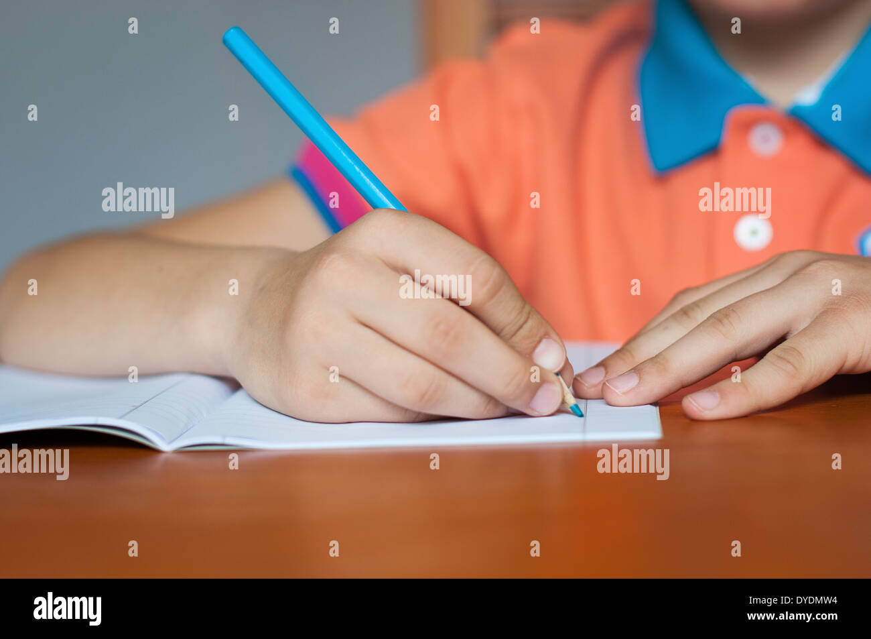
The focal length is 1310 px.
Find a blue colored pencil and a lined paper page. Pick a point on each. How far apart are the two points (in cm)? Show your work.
Blue colored pencil: pixel (323, 134), depth ≈ 39.5 cm
Lined paper page: pixel (360, 434), depth ≈ 37.5 cm
Offset in the image plane ≈ 9.0 cm
Depth offset = 39.5 − 37.5 = 2.0 cm
Total distance = √(offset in the image plane² + depth offset²) = √(9.0² + 2.0²) = 9.2 cm
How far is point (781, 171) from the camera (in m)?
0.537
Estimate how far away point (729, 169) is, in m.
0.541
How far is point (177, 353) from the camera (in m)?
0.431
